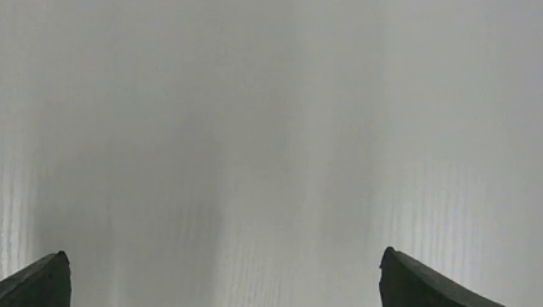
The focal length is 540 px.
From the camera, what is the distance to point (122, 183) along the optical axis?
0.713ft

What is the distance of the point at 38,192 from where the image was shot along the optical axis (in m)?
0.21

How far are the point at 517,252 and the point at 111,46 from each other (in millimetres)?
219

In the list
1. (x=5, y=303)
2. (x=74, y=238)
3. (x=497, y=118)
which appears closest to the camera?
(x=5, y=303)

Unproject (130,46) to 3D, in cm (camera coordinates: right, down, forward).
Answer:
(-5.9, -4.4, 22.3)

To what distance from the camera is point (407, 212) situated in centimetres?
25.8

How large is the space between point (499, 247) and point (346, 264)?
0.08 metres

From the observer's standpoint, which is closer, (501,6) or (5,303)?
(5,303)

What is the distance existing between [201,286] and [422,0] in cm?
17.1

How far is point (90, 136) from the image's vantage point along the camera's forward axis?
0.705 ft

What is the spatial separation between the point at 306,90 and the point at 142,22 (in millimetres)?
77

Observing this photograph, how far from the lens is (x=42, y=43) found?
213mm

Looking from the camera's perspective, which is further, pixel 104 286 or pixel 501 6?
pixel 501 6

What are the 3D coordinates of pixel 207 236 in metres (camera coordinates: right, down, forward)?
(-0.028, 0.036, 0.226)

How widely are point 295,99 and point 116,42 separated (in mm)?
81

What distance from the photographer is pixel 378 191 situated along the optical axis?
9.98 inches

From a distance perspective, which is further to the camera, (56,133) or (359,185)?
(359,185)

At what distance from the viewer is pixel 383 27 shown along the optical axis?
0.26m

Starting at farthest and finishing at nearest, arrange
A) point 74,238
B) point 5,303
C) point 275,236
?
point 275,236 → point 74,238 → point 5,303

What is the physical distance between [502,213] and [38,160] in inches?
8.69

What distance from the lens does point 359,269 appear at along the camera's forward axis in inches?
9.73

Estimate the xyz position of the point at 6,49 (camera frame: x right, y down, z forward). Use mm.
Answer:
(-105, -41, 208)

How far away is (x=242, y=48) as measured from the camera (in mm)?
238
